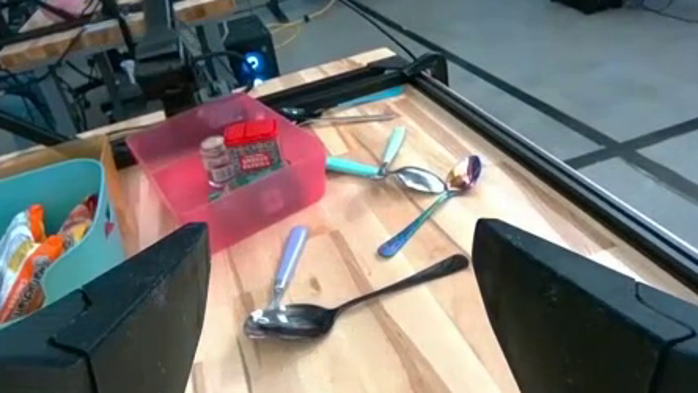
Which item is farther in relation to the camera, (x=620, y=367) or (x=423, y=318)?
(x=423, y=318)

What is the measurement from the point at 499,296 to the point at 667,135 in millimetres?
2385

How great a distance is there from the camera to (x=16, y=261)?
443 mm

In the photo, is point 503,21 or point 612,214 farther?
point 503,21

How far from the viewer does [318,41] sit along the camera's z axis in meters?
3.62

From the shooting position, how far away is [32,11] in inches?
69.08

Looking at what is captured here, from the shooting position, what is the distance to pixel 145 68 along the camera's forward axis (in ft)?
2.21

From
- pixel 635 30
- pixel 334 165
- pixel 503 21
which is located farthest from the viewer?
pixel 503 21

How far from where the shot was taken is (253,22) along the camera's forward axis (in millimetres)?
2635

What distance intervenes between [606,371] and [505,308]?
0.100ft

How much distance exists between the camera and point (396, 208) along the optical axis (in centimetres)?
57.8

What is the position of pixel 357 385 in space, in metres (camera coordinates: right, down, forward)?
(0.006, 0.144, 0.404)

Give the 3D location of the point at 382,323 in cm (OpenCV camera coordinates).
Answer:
(2.8, 10.8, 45.1)

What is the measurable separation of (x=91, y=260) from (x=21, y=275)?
0.262 feet

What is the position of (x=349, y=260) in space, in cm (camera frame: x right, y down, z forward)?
(0.0, 6.3, 52.1)

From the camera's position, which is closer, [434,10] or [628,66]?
[628,66]

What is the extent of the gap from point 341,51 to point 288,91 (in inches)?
105.87

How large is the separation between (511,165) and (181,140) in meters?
0.45

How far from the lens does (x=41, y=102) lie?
163.2cm

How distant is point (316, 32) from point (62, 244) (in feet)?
11.91

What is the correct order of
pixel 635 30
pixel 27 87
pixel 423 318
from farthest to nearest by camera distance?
pixel 635 30 > pixel 27 87 > pixel 423 318

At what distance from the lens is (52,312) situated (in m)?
0.07

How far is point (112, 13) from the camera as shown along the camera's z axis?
1567 millimetres
